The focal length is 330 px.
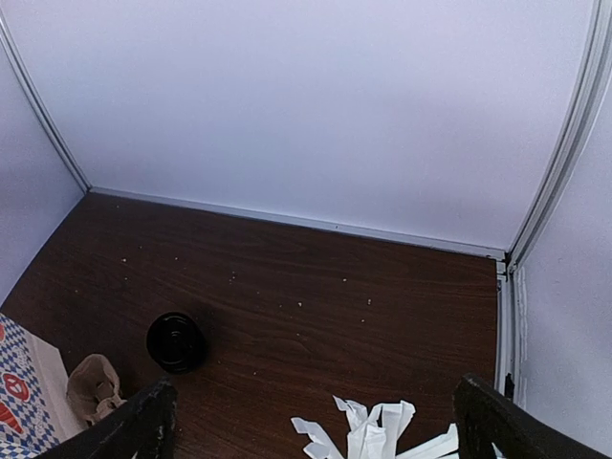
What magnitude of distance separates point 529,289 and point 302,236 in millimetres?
428

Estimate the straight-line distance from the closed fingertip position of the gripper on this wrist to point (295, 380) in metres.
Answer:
0.38

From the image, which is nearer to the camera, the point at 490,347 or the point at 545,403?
the point at 545,403

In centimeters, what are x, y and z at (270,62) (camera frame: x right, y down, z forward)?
(-6.0, -24.3, 43.5)

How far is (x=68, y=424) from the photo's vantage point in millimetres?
335

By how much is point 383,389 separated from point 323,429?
10.2 centimetres

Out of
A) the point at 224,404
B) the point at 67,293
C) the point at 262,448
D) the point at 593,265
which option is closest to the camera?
the point at 593,265

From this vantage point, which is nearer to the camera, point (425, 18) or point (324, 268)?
point (425, 18)

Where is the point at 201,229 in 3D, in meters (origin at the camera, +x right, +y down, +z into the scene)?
(-0.234, 0.004, 0.669)

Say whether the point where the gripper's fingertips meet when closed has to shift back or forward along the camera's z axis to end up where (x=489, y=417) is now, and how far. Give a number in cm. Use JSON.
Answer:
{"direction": "back", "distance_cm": 2.3}

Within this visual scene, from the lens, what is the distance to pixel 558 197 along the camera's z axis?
0.40 m

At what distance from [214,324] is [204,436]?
0.19 meters

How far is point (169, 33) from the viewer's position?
17.11 inches

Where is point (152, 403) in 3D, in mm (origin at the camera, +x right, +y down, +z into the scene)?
(-45, 50, 76)

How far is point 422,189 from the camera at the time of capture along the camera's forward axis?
1.696 feet

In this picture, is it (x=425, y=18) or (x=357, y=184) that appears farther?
(x=357, y=184)

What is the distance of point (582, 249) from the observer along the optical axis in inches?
12.50

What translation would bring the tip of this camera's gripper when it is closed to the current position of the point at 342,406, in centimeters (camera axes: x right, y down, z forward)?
(4.2, 19.1, 30.4)

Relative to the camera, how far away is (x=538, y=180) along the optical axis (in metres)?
0.42

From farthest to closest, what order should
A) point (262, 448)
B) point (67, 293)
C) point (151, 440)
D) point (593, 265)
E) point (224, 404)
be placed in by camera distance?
point (67, 293) > point (224, 404) > point (262, 448) > point (593, 265) > point (151, 440)

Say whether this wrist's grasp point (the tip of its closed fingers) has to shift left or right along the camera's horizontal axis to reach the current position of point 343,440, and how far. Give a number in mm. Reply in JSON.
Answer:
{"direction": "right", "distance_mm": 42}

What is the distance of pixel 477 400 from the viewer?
0.08 m

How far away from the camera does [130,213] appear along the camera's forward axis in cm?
73.8

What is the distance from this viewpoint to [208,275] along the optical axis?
583 mm

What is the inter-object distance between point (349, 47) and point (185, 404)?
565 millimetres

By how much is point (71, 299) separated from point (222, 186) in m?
0.43

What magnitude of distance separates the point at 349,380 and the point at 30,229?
3.110 feet
